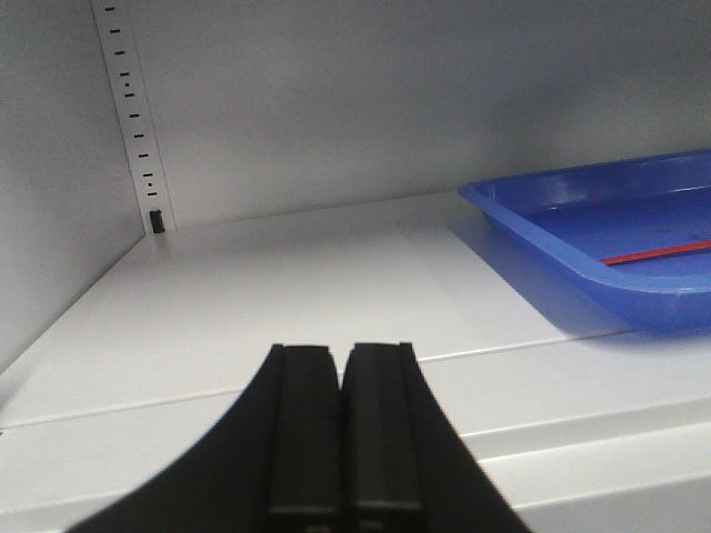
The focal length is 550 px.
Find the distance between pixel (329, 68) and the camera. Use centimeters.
54.6 centimeters
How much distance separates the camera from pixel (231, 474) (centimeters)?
7.7 centimeters
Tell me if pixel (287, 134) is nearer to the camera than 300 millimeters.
No
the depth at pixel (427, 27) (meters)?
0.545 meters
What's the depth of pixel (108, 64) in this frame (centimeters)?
52.3 centimeters
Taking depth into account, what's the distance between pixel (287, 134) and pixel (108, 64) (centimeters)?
18.0 centimeters
